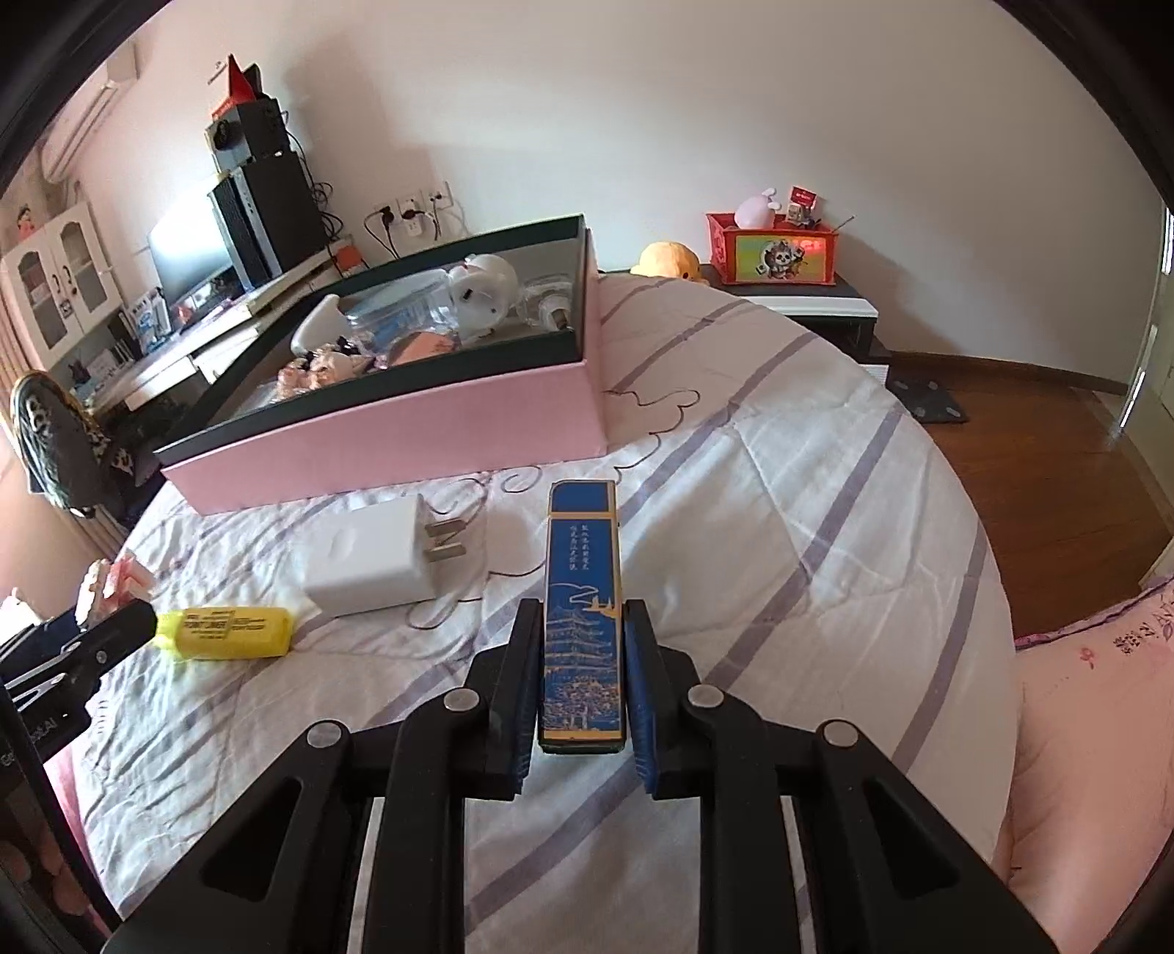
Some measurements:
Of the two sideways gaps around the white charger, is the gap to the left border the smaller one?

Yes

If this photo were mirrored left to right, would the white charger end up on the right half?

Yes

